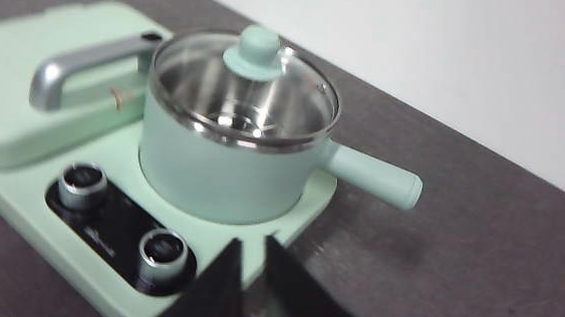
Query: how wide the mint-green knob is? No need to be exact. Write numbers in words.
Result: Forty-one millimetres.
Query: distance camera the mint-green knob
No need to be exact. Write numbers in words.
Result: Three hundred forty millimetres.
